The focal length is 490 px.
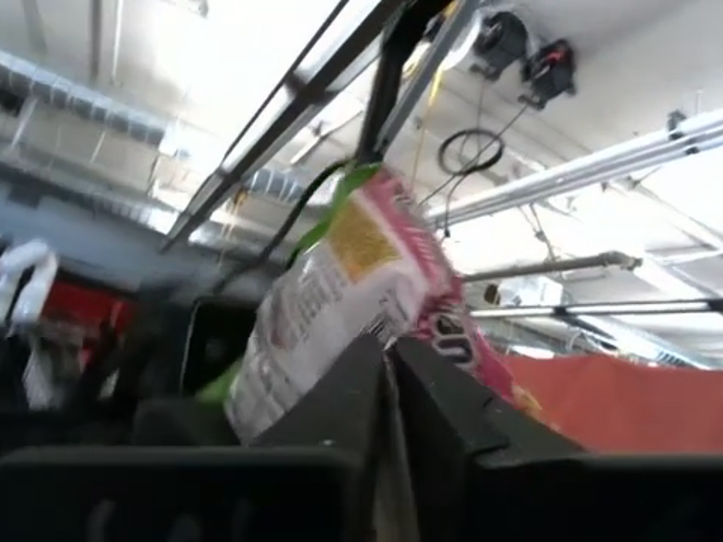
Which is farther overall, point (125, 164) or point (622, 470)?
point (125, 164)

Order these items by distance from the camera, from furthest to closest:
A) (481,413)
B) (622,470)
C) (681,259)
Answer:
1. (681,259)
2. (481,413)
3. (622,470)

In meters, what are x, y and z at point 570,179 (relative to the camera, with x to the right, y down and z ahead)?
(1.282, -0.559, 3.028)

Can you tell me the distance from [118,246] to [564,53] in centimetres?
393.9

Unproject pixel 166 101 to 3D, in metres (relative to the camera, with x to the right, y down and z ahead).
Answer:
(-1.457, -1.265, 3.598)

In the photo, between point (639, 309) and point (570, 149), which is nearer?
point (570, 149)

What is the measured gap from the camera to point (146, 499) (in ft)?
0.111

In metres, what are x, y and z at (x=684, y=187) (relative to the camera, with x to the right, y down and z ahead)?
(2.049, -0.529, 3.127)

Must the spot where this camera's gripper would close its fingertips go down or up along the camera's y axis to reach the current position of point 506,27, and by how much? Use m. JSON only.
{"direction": "up", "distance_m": 1.250}

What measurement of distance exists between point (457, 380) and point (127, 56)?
3.878 m

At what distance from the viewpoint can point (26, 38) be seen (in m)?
3.353

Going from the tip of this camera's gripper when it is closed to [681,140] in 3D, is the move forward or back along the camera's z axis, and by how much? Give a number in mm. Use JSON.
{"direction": "forward", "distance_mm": 2360}

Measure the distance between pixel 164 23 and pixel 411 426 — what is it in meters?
3.453

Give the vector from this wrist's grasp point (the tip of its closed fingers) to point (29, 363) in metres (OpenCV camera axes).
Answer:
(-0.297, 0.061, 0.303)

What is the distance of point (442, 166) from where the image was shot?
3609 millimetres

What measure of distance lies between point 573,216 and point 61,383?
3.832 metres

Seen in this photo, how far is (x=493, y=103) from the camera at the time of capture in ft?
9.692

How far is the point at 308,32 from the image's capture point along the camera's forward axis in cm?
270.2

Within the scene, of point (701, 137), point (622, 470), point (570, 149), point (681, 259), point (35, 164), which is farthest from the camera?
point (35, 164)

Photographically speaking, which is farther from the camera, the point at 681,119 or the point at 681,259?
the point at 681,259

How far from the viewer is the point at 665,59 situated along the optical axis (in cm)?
240.2

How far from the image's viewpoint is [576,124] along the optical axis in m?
2.909

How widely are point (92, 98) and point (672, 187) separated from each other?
162.08 inches

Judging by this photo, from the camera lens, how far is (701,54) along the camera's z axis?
2331 mm

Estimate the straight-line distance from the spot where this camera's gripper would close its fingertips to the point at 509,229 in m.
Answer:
4.127

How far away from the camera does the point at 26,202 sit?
4.218 m

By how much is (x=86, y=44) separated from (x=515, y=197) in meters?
3.136
